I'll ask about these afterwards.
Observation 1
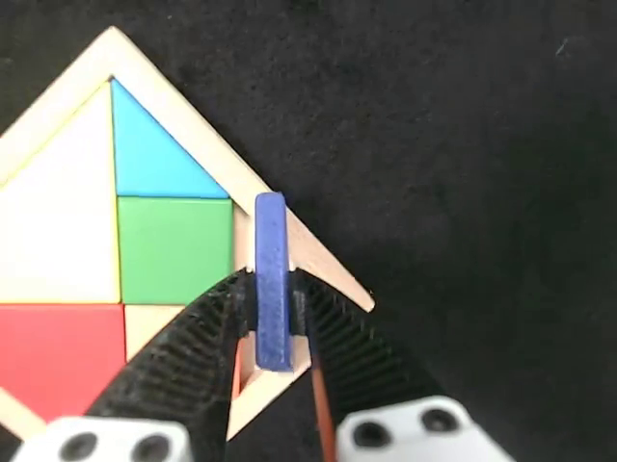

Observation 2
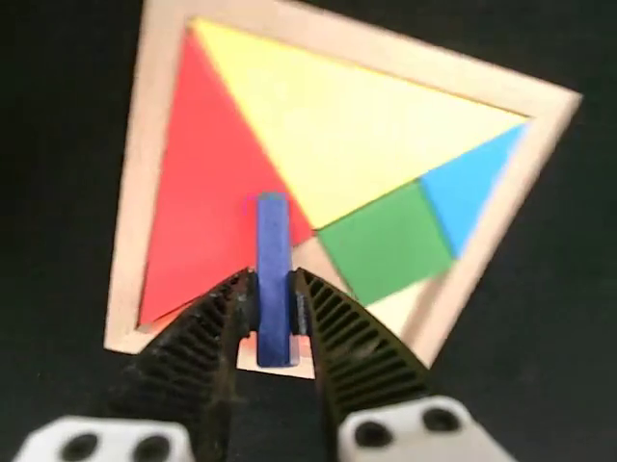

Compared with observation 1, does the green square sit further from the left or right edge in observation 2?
Left.
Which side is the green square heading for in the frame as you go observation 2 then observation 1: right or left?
Left.
